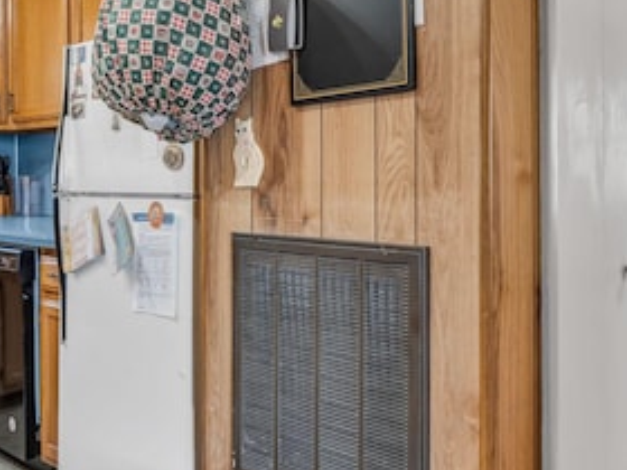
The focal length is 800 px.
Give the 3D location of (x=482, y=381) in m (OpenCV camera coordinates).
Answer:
(0.31, 0.26, 1.44)

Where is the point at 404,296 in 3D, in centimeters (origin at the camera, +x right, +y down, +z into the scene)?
(18, 12, 156)

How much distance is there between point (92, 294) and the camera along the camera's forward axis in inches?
100.0

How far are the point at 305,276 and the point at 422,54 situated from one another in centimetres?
55

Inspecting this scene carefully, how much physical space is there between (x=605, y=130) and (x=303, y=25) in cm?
73

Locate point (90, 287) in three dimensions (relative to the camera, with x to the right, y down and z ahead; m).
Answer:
(-0.67, 0.16, 2.55)

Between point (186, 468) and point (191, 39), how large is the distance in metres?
1.11

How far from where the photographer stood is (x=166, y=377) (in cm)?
221

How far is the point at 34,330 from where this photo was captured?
10.5 feet

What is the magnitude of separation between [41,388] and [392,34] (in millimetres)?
2253

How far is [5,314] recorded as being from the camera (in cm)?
341

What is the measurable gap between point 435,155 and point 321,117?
0.33 m

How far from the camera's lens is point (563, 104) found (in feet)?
5.27

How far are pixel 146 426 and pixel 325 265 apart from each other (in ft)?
2.95

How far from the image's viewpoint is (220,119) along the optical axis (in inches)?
72.3

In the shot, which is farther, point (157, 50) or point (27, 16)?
point (27, 16)

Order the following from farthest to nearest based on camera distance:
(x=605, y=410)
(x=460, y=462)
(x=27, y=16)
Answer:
1. (x=27, y=16)
2. (x=605, y=410)
3. (x=460, y=462)

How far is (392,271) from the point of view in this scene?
1.58m

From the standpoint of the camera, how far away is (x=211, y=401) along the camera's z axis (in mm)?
2073

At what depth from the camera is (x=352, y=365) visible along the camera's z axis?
167 cm

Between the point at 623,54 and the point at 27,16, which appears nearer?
the point at 623,54

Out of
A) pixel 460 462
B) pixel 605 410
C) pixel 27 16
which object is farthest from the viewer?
pixel 27 16

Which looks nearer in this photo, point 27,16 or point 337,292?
point 337,292
